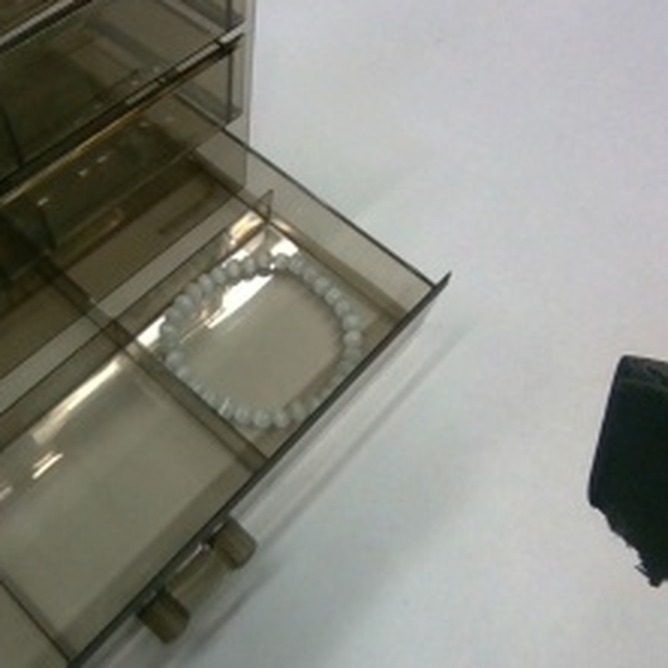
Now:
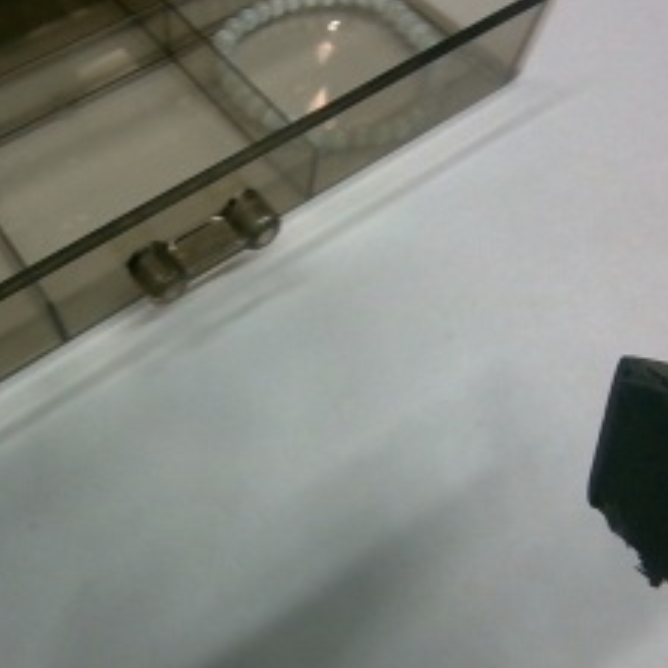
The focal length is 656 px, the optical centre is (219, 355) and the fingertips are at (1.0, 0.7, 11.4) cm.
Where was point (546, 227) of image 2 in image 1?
[466, 475]
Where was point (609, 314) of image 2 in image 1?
[528, 554]
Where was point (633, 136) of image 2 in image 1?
[519, 369]
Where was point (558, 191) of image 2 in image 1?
[470, 436]
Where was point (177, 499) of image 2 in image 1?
out of view
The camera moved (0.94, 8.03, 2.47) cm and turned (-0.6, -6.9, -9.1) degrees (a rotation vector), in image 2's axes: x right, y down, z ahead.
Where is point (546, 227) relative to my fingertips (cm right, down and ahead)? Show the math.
Same point in image 1: (466, 475)
Lens distortion: small
Without the rotation = (466, 475) rotated by (0.6, 6.9, 9.1) degrees = (537, 520)
Disparity in y = 520 - 227 = 293 px
Pixels from centre = 520 - 355 = 165 px
Depth = (focal length × move down - pixels from centre × move ahead) / disparity = (656 × 8.03 - 165 × 2.47) / 293 = (5267.68 - 407.55) / 293 = 4860.13 / 293 = 16.6 cm
Right of the camera = (x - centre x) × depth / focal length = (546 - 219) × 16.6 / 656 = 8.3 cm
Down from the camera = (y - centre y) × depth / focal length = (227 - 355) × 16.6 / 656 = -3.2 cm
From the fingertips = (right, down, depth) - fingertips = (8.3, -3.2, 16.6) - (1.0, 0.7, 11.4) = (7.3, -3.9, 5.2) cm
Would closing now pinch that exact spot? no
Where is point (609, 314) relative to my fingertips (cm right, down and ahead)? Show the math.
Same point in image 1: (528, 554)
Lens distortion: small
Without the rotation = (528, 554) rotated by (0.6, 6.9, 9.1) degrees = (591, 615)
Disparity in y = 615 - 314 = 301 px
Pixels from centre = 615 - 355 = 260 px
Depth = (focal length × move down - pixels from centre × move ahead) / disparity = (656 × 8.03 - 260 × 2.47) / 301 = (5267.68 - 642.2) / 301 = 4625.48 / 301 = 15.4 cm
Right of the camera = (x - centre x) × depth / focal length = (609 - 219) × 15.4 / 656 = 9.2 cm
Down from the camera = (y - centre y) × depth / focal length = (314 - 355) × 15.4 / 656 = -1.0 cm
From the fingertips = (right, down, depth) - fingertips = (9.2, -1.0, 15.4) - (1.0, 0.7, 11.4) = (8.2, -1.7, 4.0) cm
Would closing now pinch that exact spot? no
